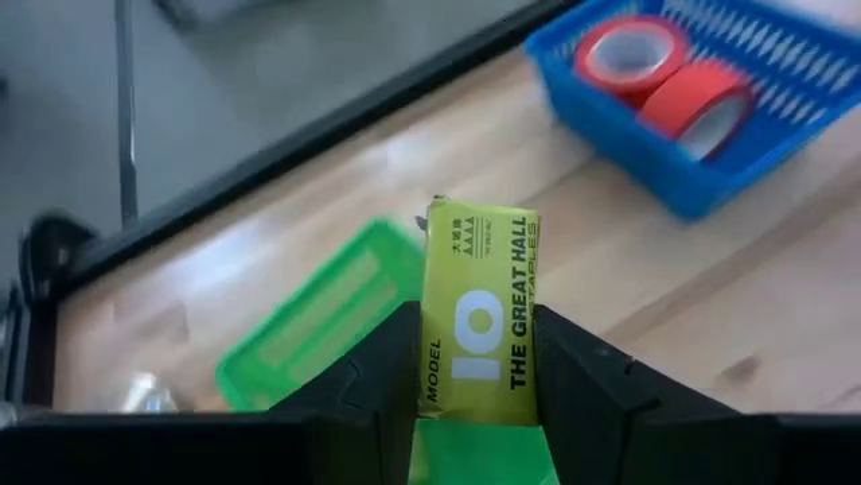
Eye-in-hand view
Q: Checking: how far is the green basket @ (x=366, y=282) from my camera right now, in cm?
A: Close to 24.5 cm.
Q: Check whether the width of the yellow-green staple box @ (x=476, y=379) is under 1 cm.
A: No.
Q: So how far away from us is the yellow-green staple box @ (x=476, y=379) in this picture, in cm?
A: Somewhere near 9.4 cm.
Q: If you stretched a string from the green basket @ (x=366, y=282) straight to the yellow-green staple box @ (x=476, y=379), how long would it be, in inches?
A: About 6.2 in.
